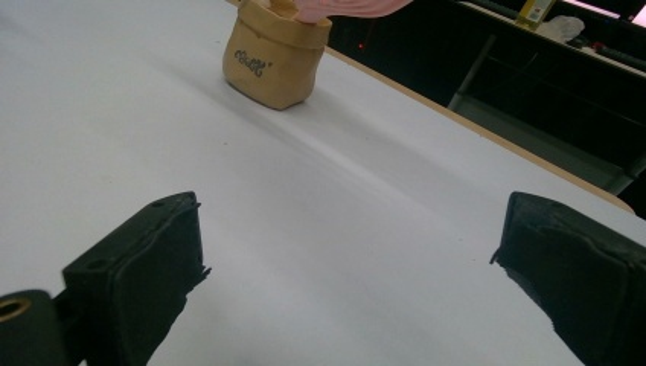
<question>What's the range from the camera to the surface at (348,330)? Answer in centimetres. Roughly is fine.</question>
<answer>15 cm.</answer>
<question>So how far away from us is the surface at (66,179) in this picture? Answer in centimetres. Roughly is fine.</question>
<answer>17 cm.</answer>
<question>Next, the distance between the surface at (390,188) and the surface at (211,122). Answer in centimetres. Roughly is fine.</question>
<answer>15 cm.</answer>
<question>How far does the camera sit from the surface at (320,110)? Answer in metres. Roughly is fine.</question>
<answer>0.32 m.</answer>
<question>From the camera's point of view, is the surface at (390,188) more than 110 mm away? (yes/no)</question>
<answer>Yes.</answer>
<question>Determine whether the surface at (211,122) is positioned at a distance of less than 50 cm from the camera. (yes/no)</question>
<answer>Yes.</answer>
